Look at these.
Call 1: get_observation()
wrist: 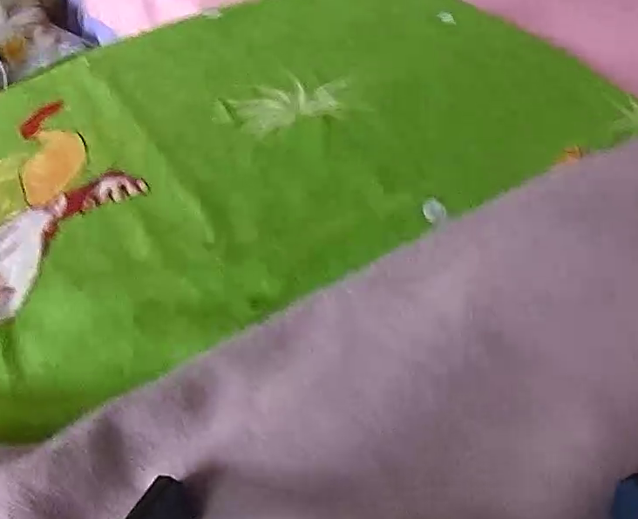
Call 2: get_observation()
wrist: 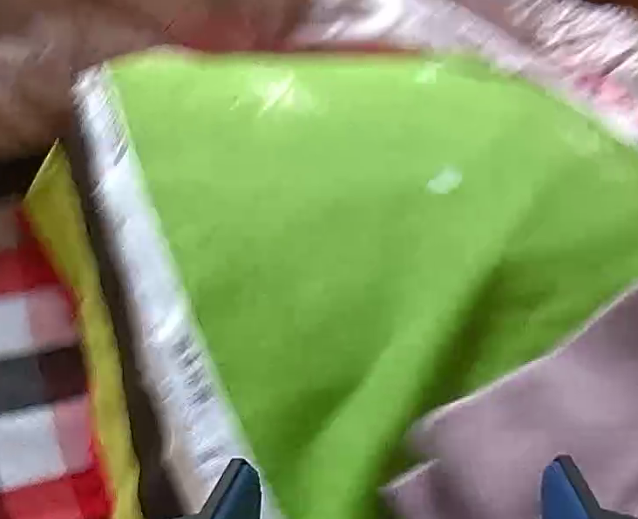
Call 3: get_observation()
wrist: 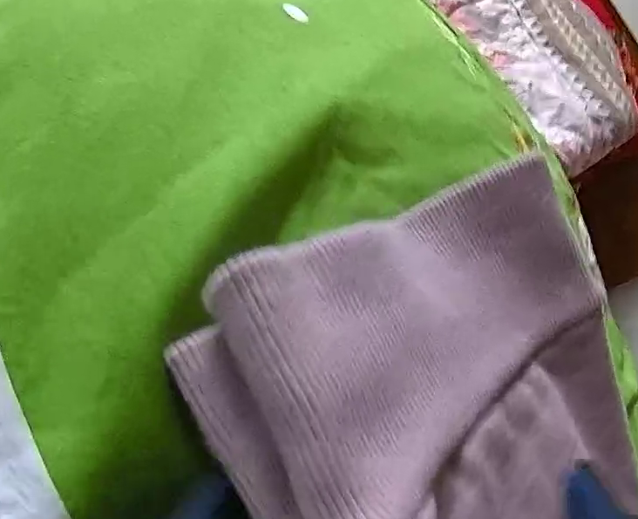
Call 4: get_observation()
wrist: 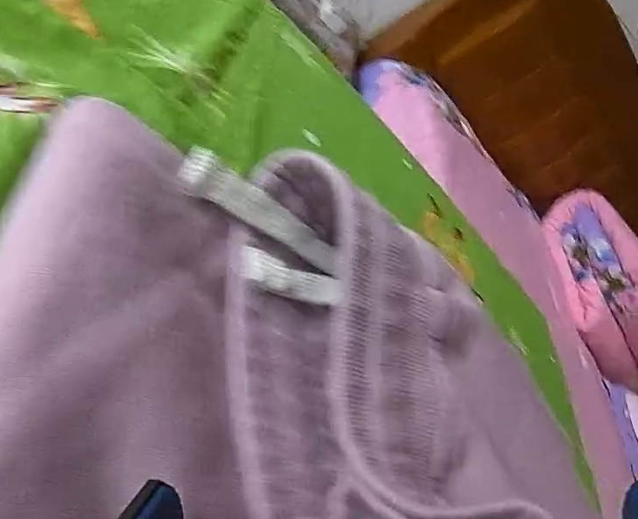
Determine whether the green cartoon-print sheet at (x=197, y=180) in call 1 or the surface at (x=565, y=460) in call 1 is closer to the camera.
surface at (x=565, y=460) in call 1
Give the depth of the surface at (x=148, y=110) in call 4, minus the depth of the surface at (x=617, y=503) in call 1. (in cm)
14.7
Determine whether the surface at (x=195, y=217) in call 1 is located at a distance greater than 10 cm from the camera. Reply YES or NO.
YES
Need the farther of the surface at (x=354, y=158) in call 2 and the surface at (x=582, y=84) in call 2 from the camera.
surface at (x=582, y=84) in call 2
